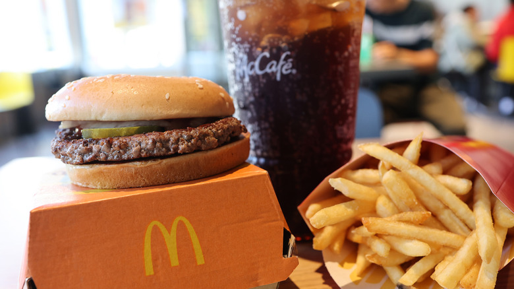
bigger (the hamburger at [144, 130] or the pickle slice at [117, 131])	hamburger
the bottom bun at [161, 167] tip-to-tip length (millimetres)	91
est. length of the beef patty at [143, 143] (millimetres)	98
